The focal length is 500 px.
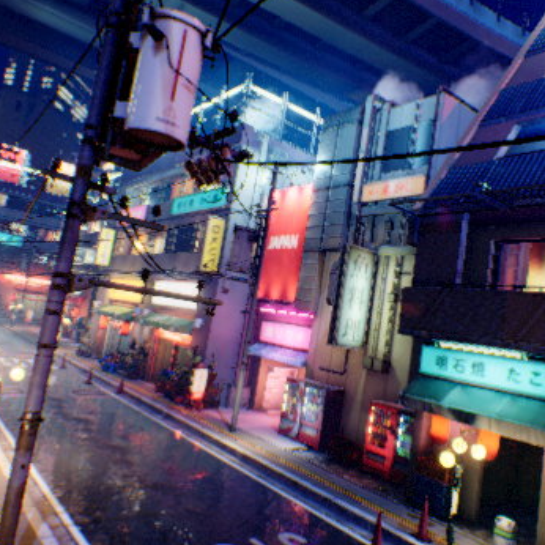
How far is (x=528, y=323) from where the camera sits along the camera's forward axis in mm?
9785

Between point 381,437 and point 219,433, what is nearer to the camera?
point 381,437

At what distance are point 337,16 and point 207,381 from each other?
24096 millimetres

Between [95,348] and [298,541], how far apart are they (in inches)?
1054

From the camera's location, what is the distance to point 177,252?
28.3 m

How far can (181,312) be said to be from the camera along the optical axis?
26198 mm

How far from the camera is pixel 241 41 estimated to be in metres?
35.7

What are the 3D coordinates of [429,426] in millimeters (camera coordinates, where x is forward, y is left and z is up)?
(13020, -4169, -4050)

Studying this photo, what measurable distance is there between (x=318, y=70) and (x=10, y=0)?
23.1 meters

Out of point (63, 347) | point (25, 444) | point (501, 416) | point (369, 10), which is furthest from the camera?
point (63, 347)

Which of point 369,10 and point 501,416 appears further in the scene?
point 369,10

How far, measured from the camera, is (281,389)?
23.3 meters

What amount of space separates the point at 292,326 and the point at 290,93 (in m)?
33.7

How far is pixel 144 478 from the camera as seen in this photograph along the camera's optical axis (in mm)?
12747

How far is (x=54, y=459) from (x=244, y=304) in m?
11.4

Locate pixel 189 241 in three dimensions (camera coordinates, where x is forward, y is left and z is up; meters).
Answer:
(27.32, 4.29, 1.65)

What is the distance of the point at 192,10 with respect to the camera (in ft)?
109

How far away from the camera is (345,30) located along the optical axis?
105ft

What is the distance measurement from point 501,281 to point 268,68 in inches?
1515

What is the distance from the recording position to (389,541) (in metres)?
10.6

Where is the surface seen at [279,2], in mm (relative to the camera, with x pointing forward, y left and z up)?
(30408, -524, 16355)

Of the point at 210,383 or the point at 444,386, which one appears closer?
the point at 444,386

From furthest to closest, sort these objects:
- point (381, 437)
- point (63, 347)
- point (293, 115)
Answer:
1. point (293, 115)
2. point (63, 347)
3. point (381, 437)
